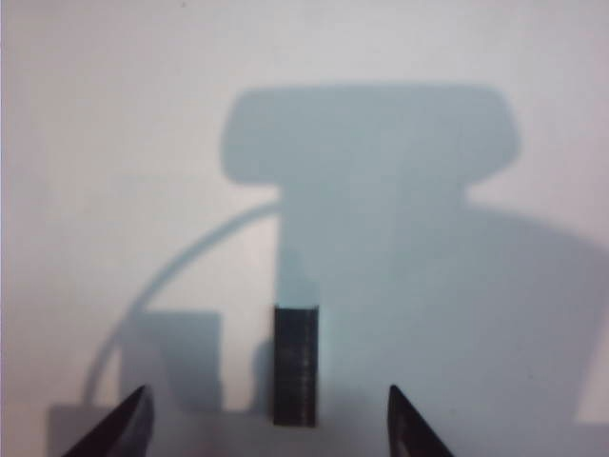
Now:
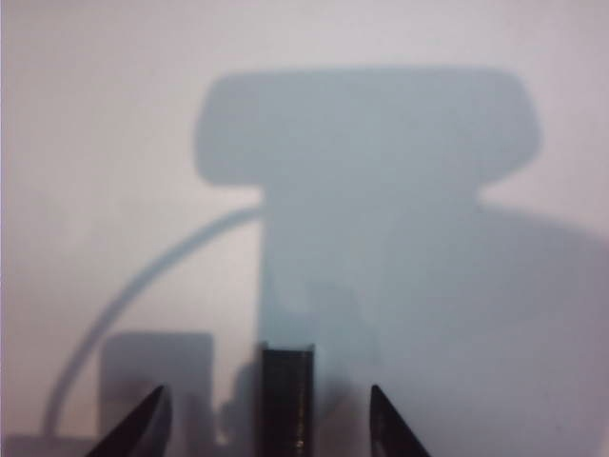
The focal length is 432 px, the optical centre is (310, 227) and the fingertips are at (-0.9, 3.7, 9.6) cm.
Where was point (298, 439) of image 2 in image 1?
[303, 385]
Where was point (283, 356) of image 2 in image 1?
[291, 313]
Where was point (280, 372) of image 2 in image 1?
[289, 327]
